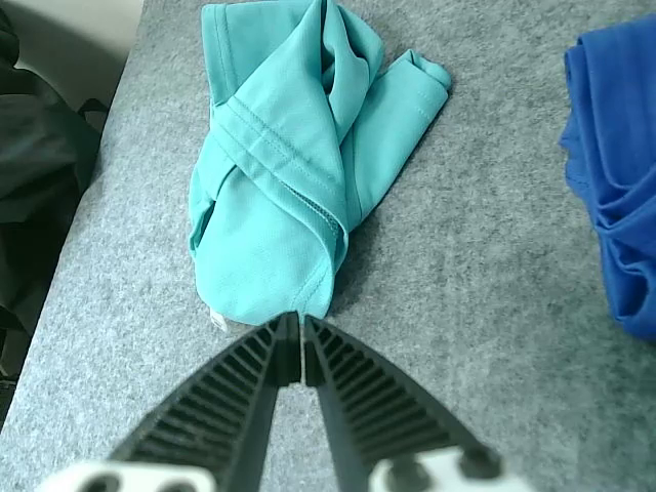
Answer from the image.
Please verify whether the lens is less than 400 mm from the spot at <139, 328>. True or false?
true
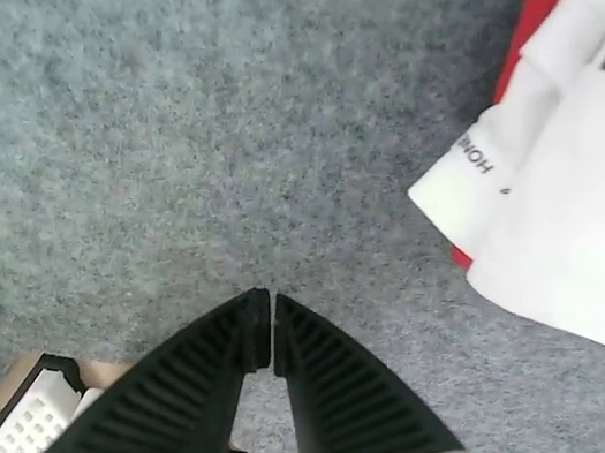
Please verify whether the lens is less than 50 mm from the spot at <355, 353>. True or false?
false
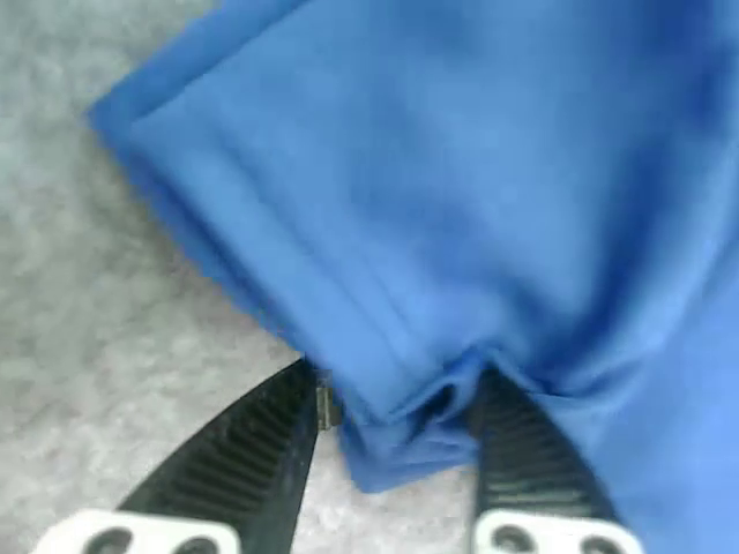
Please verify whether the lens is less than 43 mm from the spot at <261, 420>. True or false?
false
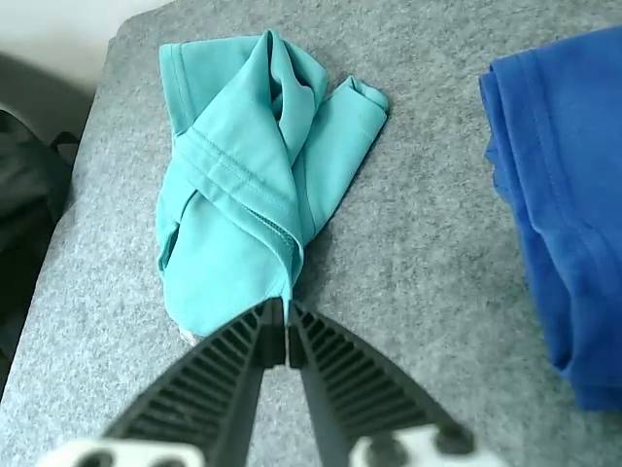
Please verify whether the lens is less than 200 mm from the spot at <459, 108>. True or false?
false
